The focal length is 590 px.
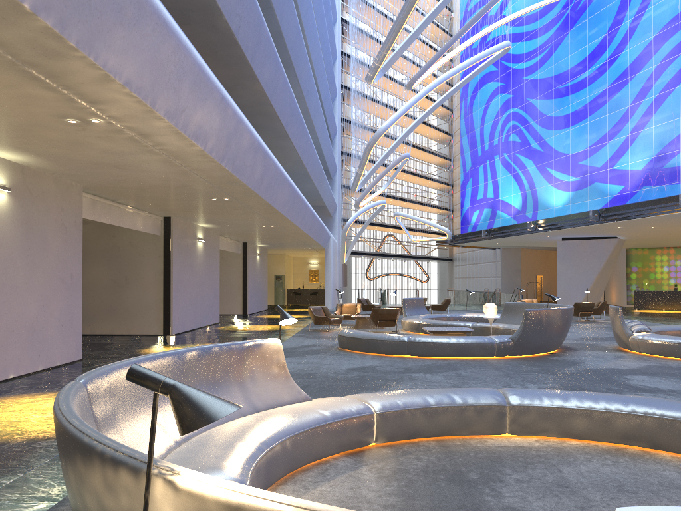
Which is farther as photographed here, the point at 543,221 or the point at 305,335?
the point at 543,221

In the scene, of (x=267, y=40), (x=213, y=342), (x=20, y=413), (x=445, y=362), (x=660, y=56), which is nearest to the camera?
(x=20, y=413)

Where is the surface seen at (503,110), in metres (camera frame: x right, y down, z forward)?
(10.11, -10.25, 36.65)

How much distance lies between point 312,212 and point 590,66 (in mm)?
16727

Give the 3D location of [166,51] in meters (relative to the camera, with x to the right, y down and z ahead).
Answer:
(-1.86, -2.39, 6.29)

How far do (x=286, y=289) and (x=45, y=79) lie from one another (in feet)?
117

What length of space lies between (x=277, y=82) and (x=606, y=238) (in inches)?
973

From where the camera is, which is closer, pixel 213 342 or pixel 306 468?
pixel 306 468

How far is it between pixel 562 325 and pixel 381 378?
5134mm

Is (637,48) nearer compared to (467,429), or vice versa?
(467,429)

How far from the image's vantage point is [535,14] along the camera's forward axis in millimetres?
33236

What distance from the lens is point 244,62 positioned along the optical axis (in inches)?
551

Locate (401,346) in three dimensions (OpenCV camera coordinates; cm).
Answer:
(123, 143, 1191)

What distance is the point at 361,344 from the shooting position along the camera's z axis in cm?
1252

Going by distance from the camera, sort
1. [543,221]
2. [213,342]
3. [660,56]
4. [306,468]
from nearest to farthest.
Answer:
[306,468], [213,342], [660,56], [543,221]

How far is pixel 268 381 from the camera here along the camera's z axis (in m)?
5.38

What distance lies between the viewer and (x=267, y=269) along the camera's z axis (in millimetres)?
32993

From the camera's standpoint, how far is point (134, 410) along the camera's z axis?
12.7 feet

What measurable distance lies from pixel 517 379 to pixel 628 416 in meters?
3.92

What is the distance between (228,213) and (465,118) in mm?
29246

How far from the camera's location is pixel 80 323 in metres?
11.6

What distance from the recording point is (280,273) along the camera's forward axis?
40.4m

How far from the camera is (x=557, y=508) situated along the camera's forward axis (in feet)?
13.0
